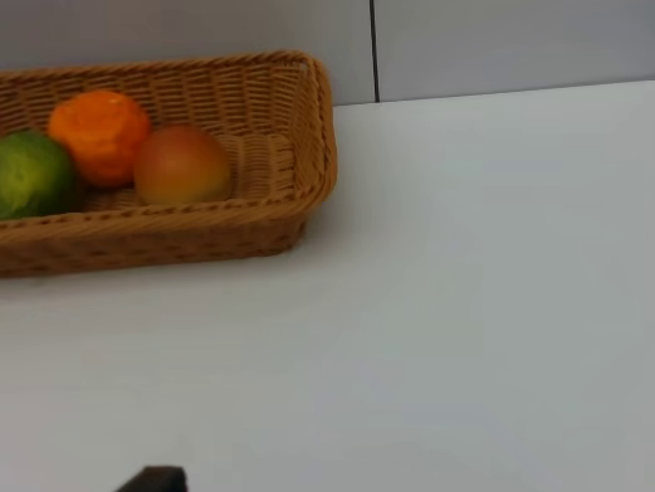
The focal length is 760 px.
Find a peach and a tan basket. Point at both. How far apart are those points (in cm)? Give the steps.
Peach: at (182, 165), depth ≈ 52.9 cm
Tan basket: at (190, 227), depth ≈ 48.6 cm
Offset in the image plane ≈ 5.0 cm
Depth offset = 52.9 − 48.6 = 4.3 cm
Straight-line distance = √(offset in the image plane² + depth offset²) = √(5.0² + 4.3²) = 6.6 cm
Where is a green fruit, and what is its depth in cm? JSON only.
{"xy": [32, 176], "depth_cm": 51.6}
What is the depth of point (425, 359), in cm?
48.4
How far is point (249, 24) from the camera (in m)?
0.62
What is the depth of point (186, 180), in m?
0.53
